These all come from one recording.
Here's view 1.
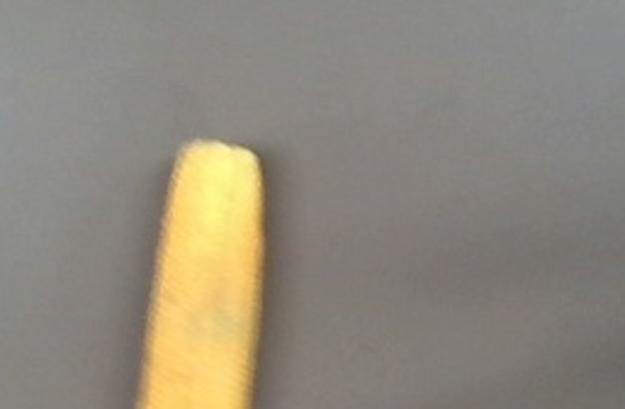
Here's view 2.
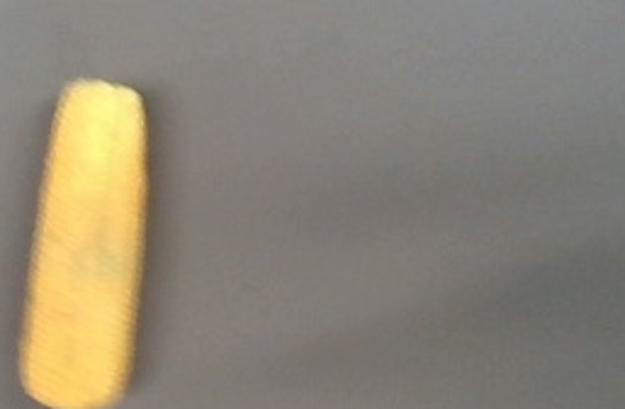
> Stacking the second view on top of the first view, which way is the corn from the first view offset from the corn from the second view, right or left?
right
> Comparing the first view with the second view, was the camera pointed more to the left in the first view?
yes
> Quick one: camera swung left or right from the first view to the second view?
right
